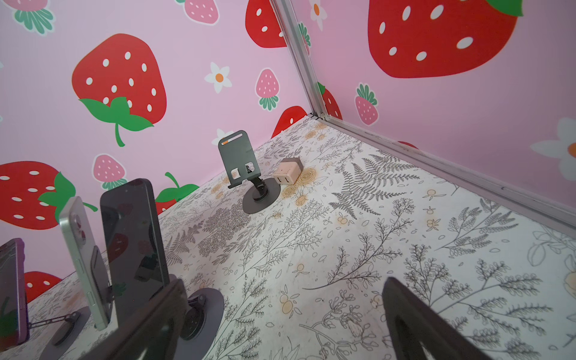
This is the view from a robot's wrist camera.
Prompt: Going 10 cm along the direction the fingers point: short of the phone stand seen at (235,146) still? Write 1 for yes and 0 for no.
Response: 1

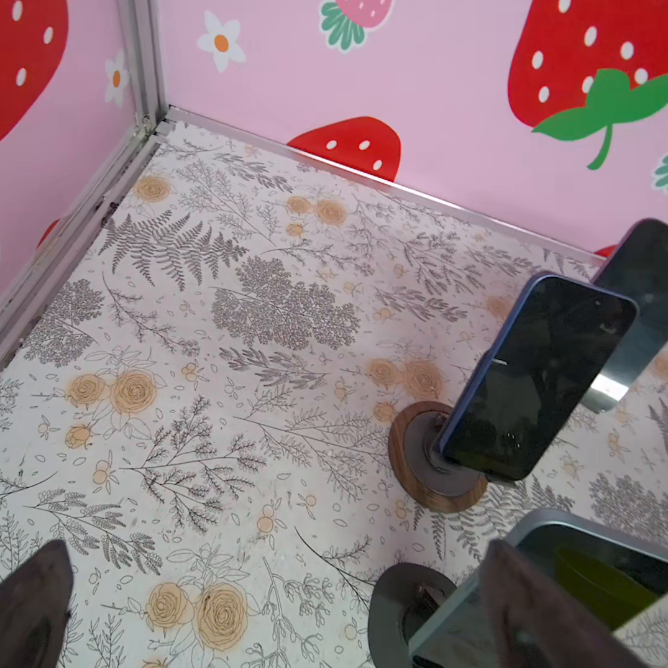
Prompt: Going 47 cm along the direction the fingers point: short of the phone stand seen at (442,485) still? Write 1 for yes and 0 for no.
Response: 0

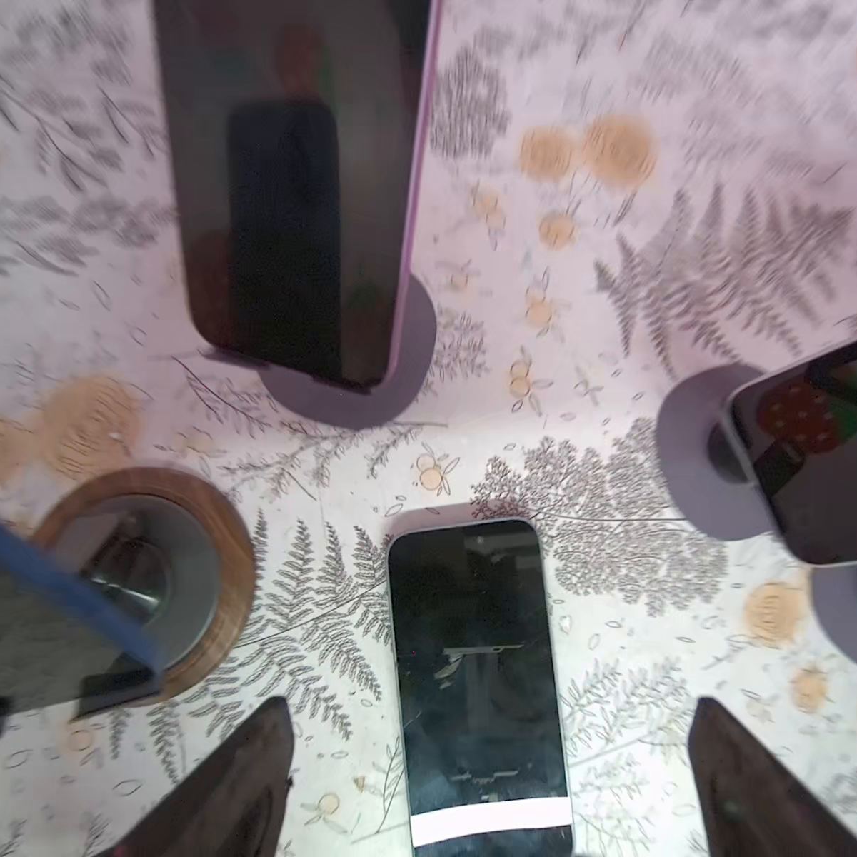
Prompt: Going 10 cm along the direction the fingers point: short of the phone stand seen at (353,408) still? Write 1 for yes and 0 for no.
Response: 1

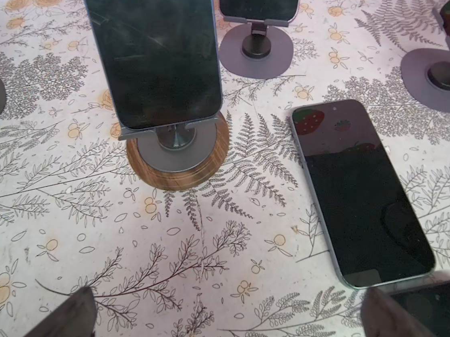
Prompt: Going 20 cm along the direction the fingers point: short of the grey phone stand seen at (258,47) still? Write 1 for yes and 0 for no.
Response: 1

